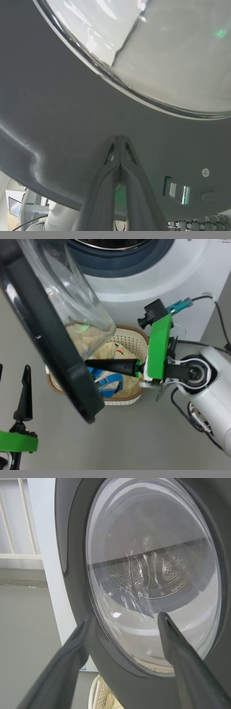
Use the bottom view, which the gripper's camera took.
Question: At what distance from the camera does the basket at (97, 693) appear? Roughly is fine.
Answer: Around 17 in.

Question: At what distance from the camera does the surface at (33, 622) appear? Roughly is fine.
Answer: Around 35 in.

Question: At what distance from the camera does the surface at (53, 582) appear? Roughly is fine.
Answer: Around 18 in.

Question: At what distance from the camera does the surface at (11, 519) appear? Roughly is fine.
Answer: Around 46 in.

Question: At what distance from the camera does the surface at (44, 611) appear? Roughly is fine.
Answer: Around 39 in.

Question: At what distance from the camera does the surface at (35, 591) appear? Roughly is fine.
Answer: Around 49 in.

